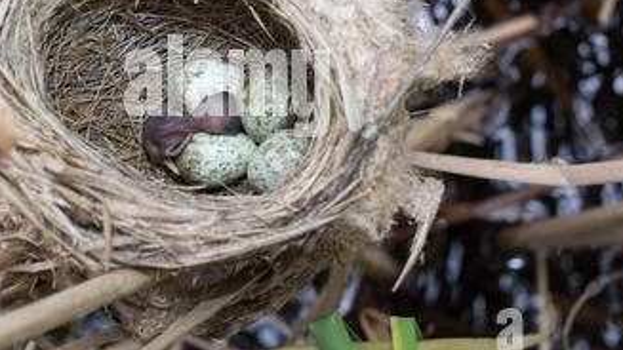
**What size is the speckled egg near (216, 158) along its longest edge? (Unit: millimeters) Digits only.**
22

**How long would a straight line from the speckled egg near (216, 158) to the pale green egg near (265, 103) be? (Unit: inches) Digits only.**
0.8

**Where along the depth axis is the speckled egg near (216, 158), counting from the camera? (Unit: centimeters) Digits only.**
30.9

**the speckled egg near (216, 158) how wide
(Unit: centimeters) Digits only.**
1.4

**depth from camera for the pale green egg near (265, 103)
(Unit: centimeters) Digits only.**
31.3

